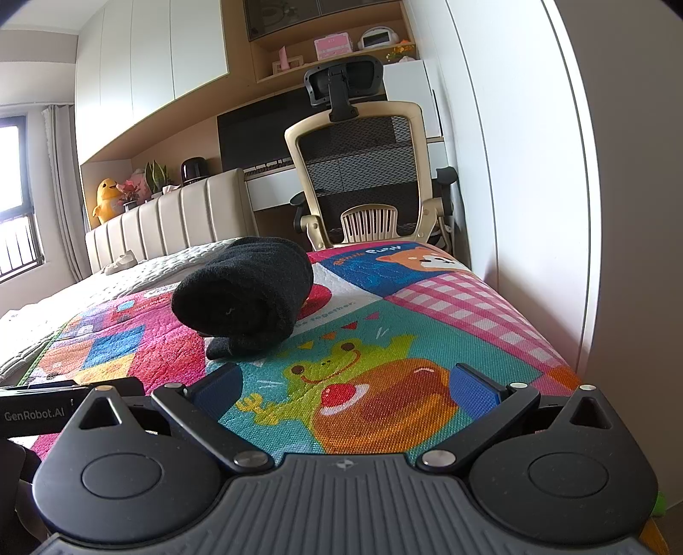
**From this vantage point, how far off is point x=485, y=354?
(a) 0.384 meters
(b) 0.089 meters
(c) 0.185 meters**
(c) 0.185 meters

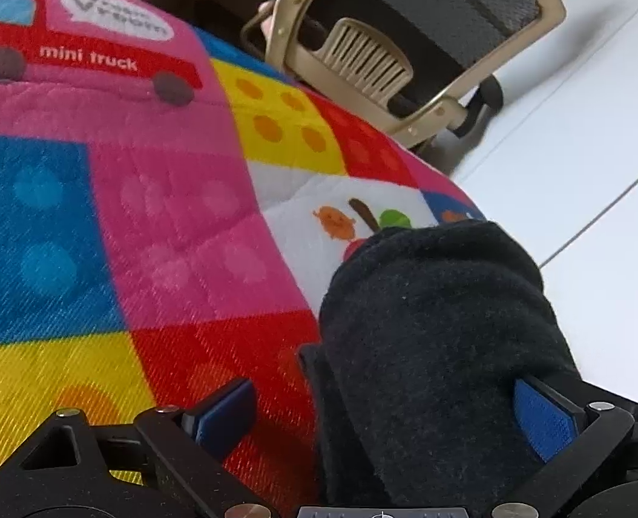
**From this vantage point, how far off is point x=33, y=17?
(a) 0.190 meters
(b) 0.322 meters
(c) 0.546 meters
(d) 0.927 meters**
(a) 0.190 meters

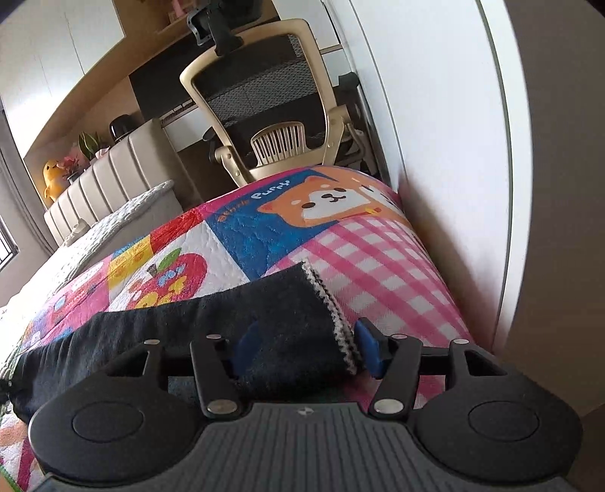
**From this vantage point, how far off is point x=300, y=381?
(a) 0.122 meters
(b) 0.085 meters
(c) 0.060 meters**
(a) 0.122 meters

